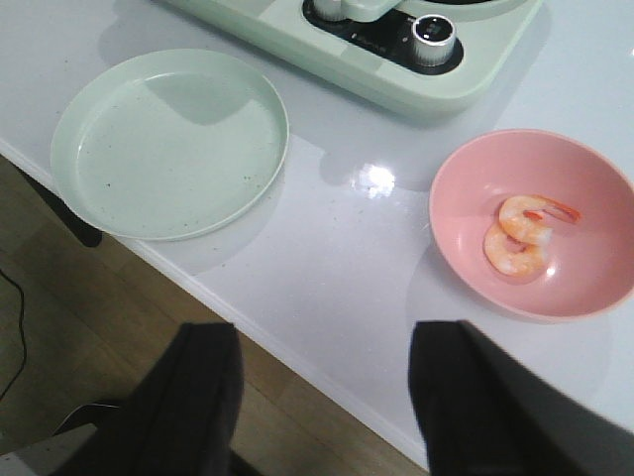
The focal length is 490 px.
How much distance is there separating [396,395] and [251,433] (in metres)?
0.817

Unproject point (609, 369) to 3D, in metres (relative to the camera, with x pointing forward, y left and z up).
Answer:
(0.321, -0.193, -0.093)

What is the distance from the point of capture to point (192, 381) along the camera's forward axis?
9.3cm

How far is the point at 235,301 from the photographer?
346 mm

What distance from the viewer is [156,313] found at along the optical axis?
117.3 cm

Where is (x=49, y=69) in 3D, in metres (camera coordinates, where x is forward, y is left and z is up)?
(0.453, 0.244, 0.144)

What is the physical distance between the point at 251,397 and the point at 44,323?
0.540m

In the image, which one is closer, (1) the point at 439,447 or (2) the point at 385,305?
(1) the point at 439,447

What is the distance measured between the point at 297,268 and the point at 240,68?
185 millimetres

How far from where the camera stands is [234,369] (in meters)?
0.107

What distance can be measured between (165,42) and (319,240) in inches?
10.02

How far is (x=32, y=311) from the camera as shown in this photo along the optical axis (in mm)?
1196

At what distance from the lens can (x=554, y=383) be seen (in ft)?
1.044

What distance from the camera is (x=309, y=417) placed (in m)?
1.046

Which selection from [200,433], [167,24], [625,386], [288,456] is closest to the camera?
[200,433]

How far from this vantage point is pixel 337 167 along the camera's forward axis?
39.6 cm

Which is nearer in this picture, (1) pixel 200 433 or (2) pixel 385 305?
(1) pixel 200 433

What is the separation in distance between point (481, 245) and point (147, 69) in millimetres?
317

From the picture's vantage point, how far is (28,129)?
423 mm

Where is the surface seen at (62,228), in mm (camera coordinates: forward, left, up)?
(1300, 664, -6)

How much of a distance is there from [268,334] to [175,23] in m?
0.322

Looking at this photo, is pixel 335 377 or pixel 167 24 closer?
pixel 335 377

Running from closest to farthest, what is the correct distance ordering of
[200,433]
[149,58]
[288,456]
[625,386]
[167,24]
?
1. [200,433]
2. [625,386]
3. [149,58]
4. [167,24]
5. [288,456]
